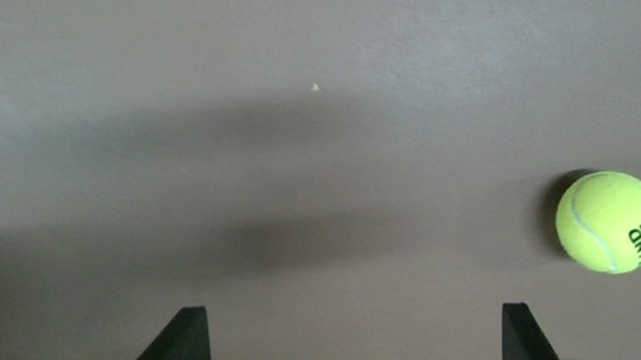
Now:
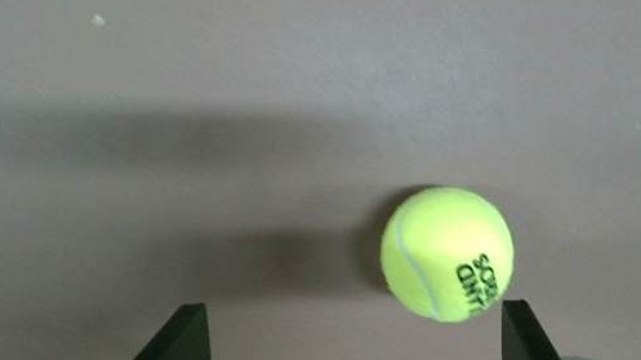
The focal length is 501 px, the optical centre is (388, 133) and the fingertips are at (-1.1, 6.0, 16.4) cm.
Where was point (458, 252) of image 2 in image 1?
[628, 220]
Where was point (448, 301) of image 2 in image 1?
[623, 257]
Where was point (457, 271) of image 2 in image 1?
[629, 235]
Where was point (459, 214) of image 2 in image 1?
[621, 192]
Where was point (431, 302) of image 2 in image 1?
[609, 260]
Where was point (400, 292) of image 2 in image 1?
[580, 255]
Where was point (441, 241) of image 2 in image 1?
[612, 214]
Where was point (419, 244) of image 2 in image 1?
[595, 218]
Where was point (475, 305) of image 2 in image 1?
out of view
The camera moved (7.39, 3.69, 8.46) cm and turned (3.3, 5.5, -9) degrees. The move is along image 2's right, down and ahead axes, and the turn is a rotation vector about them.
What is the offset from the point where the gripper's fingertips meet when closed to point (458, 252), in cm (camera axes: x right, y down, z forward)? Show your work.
Match in image 1: (628, 220)
Lens distortion: small
With the camera's turn undone = (628, 220) rotated by (-3.3, -5.5, 9) degrees = (556, 278)
Shift in x = 556 - 458 = 98 px
Pixels from centre = 556 - 388 = 168 px
Depth = (focal length * move right - pixels from centre * move ahead) / shift = (501 * 7.39 - 168 * 8.46) / 98 = (3702.39 - 1421.28) / 98 = 2281.11 / 98 = 23.3 cm
Right of the camera = (x - centre x) * depth / focal length = (458 - 388) * 23.3 / 501 = 3.3 cm
Down from the camera = (y - centre y) * depth / focal length = (252 - 133) * 23.3 / 501 = 5.5 cm
From the fingertips = (right, down, depth) - fingertips = (3.3, 5.5, 23.3) - (-1.1, 6.0, 16.4) = (4.4, -0.5, 6.9) cm
Between the fingers? no
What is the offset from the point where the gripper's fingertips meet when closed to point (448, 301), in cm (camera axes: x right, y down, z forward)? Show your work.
Match in image 1: (623, 257)
Lens distortion: small
With the camera's turn undone = (623, 257) rotated by (-3.3, -5.5, 9) degrees = (547, 314)
Shift in x = 547 - 448 = 99 px
Pixels from centre = 547 - 388 = 159 px
Depth = (focal length * move right - pixels from centre * move ahead) / shift = (501 * 7.39 - 159 * 8.46) / 99 = (3702.39 - 1345.14) / 99 = 2357.25 / 99 = 23.8 cm
Right of the camera = (x - centre x) * depth / focal length = (448 - 388) * 23.8 / 501 = 2.9 cm
Down from the camera = (y - centre y) * depth / focal length = (301 - 133) * 23.8 / 501 = 8.0 cm
From the fingertips = (right, down, depth) - fingertips = (2.9, 8.0, 23.8) - (-1.1, 6.0, 16.4) = (4.0, 2.0, 7.4) cm
Between the fingers? no
